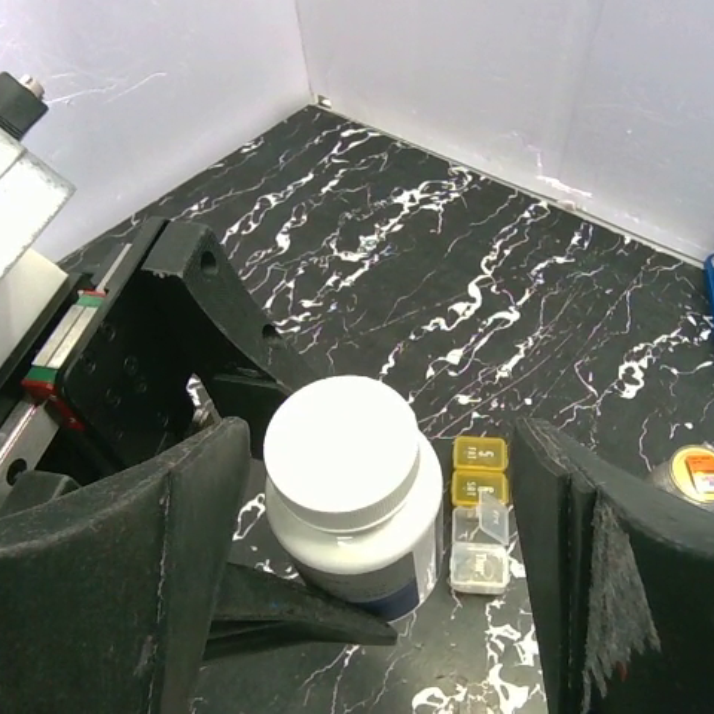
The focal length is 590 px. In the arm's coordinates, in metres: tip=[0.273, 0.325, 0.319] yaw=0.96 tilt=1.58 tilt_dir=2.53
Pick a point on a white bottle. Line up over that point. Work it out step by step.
White bottle: at (354, 475)
Where the gripper would land: (378, 428)
Offset right in the picture ≈ -0.006 m
Offset up in the picture ≈ -0.014 m
Picture right, in the arm's axes = (cos(yaw), sin(yaw)) = (cos(0.96), sin(0.96)) = (0.574, 0.819)
Picture up, in the arm's axes = (-sin(yaw), cos(yaw)) = (-0.819, 0.574)
Move = offset right * picture right + offset up * picture up = -0.006 * (0.574, 0.819) + (-0.014) * (-0.819, 0.574) = (0.008, -0.013) m
Target = tip + move = (0.273, 0.325) + (0.008, -0.013) = (0.281, 0.312) m
Distance to move = sqrt(0.008^2 + (-0.013)^2) = 0.015 m
Lined up already (within 0.02 m)? 0.015 < 0.02, so yes
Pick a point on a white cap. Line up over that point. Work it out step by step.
White cap: at (341, 442)
Where the gripper would land: (378, 428)
Offset right in the picture ≈ -0.010 m
Offset up in the picture ≈ -0.005 m
Picture right, in the arm's axes = (cos(yaw), sin(yaw)) = (cos(0.96), sin(0.96)) = (0.574, 0.819)
Picture up, in the arm's axes = (-sin(yaw), cos(yaw)) = (-0.819, 0.574)
Move = offset right * picture right + offset up * picture up = -0.010 * (0.574, 0.819) + (-0.005) * (-0.819, 0.574) = (-0.002, -0.011) m
Target = tip + move = (0.273, 0.325) + (-0.002, -0.011) = (0.271, 0.314) m
Distance to move = sqrt((-0.002)^2 + (-0.011)^2) = 0.011 m
Lined up already (within 0.02 m)? 0.011 < 0.02, so yes
